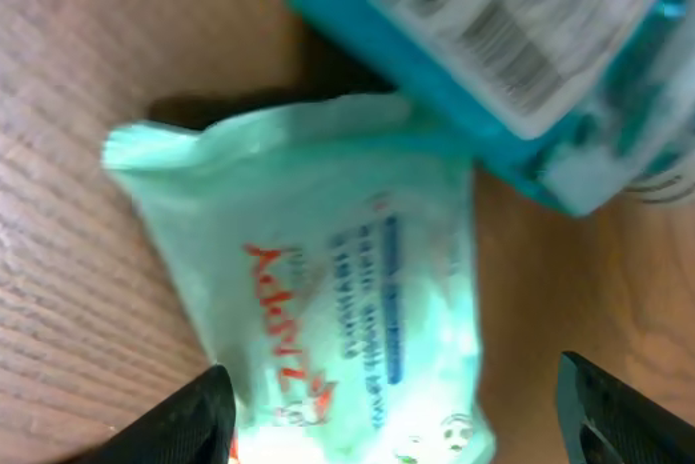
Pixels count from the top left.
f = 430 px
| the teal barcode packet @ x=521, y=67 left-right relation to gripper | Right |
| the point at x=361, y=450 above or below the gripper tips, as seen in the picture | Below |
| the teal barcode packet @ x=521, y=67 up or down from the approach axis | Up |
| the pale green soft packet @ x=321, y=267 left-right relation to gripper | Left |
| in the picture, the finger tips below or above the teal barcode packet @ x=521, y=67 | Below |
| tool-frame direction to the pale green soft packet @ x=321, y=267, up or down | Up |
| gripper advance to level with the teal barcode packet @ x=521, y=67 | 13 mm |
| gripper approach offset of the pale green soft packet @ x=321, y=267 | 5 mm |
